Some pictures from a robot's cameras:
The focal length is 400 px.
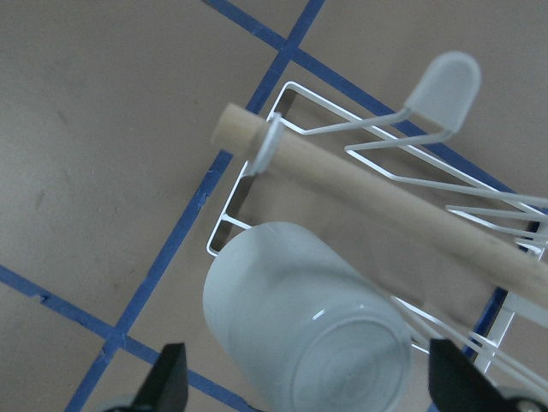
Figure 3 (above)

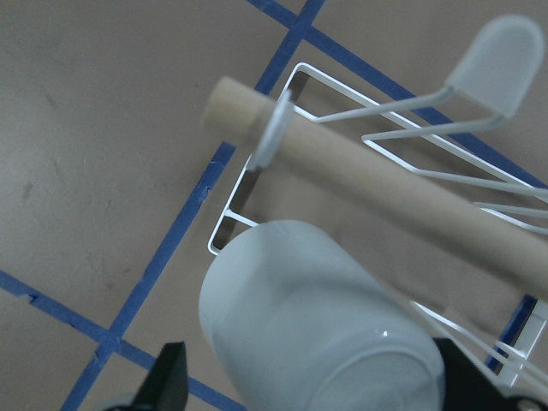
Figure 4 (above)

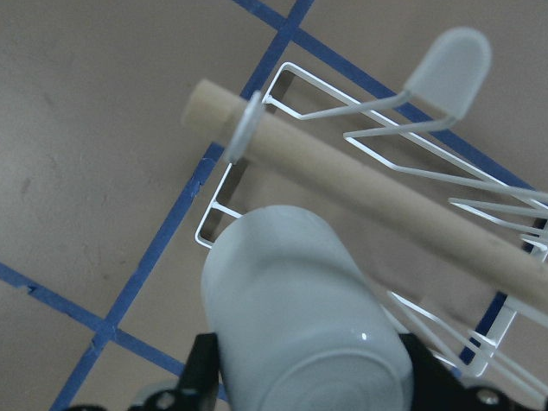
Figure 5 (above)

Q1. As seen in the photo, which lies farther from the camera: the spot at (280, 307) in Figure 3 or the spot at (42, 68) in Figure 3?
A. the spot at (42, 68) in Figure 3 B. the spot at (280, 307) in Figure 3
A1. A. the spot at (42, 68) in Figure 3

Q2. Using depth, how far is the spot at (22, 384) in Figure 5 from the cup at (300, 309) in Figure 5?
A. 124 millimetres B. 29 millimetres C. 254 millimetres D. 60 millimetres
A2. C. 254 millimetres

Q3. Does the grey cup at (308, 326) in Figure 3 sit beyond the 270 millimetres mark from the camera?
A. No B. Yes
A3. A. No

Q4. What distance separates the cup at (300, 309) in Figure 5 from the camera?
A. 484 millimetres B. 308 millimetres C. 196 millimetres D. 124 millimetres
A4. D. 124 millimetres

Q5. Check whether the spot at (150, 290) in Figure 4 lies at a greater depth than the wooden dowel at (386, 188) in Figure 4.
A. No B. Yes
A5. B. Yes

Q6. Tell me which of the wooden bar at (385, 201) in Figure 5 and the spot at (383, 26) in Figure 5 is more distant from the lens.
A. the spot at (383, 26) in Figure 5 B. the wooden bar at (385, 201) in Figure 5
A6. A. the spot at (383, 26) in Figure 5

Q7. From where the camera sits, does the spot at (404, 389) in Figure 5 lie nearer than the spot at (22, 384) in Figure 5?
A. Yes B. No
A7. A. Yes

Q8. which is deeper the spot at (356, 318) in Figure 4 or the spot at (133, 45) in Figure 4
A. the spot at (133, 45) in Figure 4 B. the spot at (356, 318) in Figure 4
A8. A. the spot at (133, 45) in Figure 4

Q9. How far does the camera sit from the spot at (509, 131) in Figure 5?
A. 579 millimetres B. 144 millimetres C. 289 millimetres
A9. C. 289 millimetres

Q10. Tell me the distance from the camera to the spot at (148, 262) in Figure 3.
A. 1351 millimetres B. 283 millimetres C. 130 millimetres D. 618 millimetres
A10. B. 283 millimetres

